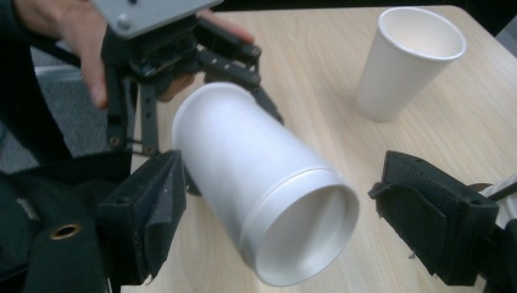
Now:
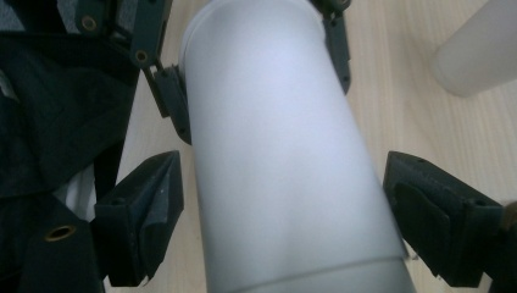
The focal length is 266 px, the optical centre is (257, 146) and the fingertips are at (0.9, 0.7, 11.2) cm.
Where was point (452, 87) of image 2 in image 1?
[375, 116]
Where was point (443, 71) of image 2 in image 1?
[362, 106]
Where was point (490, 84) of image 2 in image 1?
[403, 104]
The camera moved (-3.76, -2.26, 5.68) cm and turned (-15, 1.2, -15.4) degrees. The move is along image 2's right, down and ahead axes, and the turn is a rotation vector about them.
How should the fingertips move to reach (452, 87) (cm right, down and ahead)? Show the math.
In image 1: (375, 116)
Lens distortion: small
Without the rotation = (375, 116) rotated by (15, -1.2, 15.4) degrees = (387, 77)
Disparity in x = 387 - 452 = -65 px
Pixels from centre = 387 - 257 = 130 px
Depth = (focal length · move right - pixels from centre · move ahead) / disparity = (266 · (-3.76) - 130 · 5.68) / (-65) = (-1000.16 - 738.4) / (-65) = -1738.56 / (-65) = 26.7 cm
Right of the camera ≈ 19.8 cm
Down from the camera ≈ -6.0 cm
From the fingertips = (right, down, depth) - fingertips = (19.8, -6.0, 26.7) - (0.9, 0.7, 11.2) = (18.9, -6.7, 15.5) cm
Between the fingers? no
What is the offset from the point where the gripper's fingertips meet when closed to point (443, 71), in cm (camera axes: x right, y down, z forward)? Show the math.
In image 1: (362, 106)
Lens distortion: small
Without the rotation = (362, 106) rotated by (15, -1.2, 15.4) degrees = (379, 63)
Disparity in x = 379 - 443 = -64 px
Pixels from centre = 379 - 257 = 122 px
Depth = (focal length · move right - pixels from centre · move ahead) / disparity = (266 · (-3.76) - 122 · 5.68) / (-64) = (-1000.16 - 692.96) / (-64) = -1693.12 / (-64) = 26.5 cm
Right of the camera ≈ 18.7 cm
Down from the camera ≈ -7.5 cm
From the fingertips = (right, down, depth) - fingertips = (18.7, -7.5, 26.5) - (0.9, 0.7, 11.2) = (17.8, -8.2, 15.3) cm
Between the fingers? no
